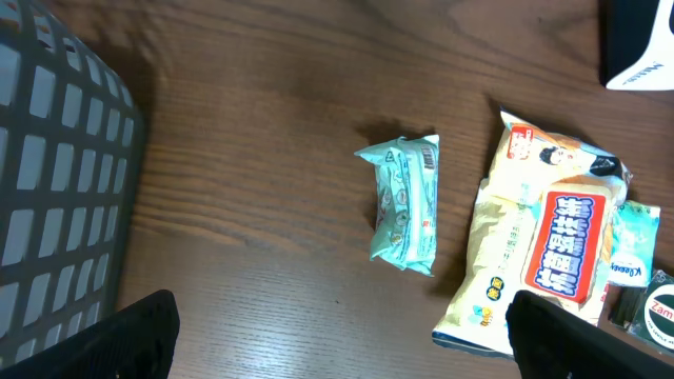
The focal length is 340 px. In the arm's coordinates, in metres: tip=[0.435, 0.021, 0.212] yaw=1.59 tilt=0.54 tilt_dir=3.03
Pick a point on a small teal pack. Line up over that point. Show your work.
Small teal pack: pixel (403, 158)
Spot straight below the gripper: (319, 246)
Offset right in the picture ≈ 0.067 m
Offset up in the picture ≈ 0.075 m
Picture right, in the arm's axes = (cos(yaw), sin(yaw)) = (cos(1.59), sin(1.59)) = (-0.019, 1.000)
Picture up, in the arm's axes = (-sin(yaw), cos(yaw)) = (-1.000, -0.019)
Move = offset right · picture right + offset up · picture up = 0.067 · (-0.019, 1.000) + 0.075 · (-1.000, -0.019) = (-0.076, 0.066) m
Goal = tip + move = (0.435, 0.021) + (-0.076, 0.066) = (0.359, 0.087) m
Length of the move = √((-0.076)² + 0.066²) = 0.101 m
Already lined up (within 0.02 m)? 0.101 ≥ 0.02, so no
